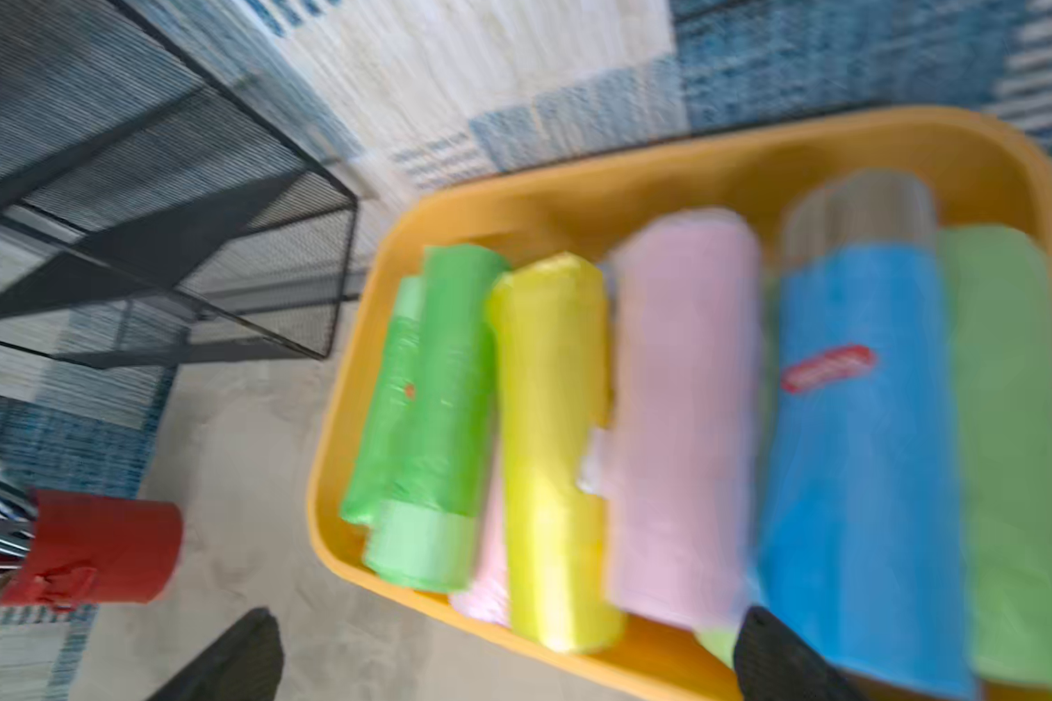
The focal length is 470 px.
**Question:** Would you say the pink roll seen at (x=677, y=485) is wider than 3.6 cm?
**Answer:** yep

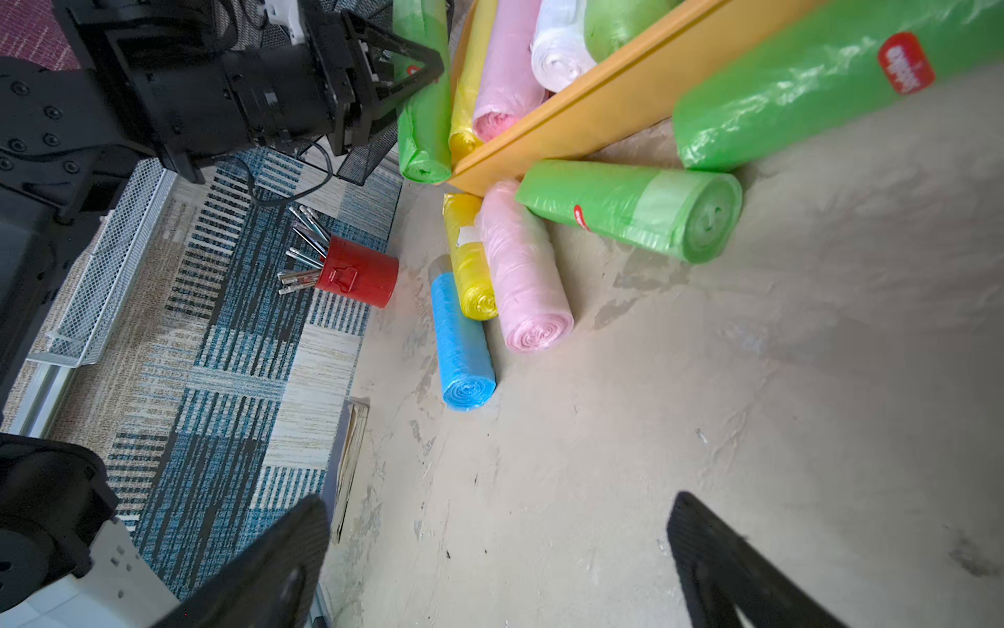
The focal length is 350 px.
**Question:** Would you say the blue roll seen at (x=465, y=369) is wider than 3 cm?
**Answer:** yep

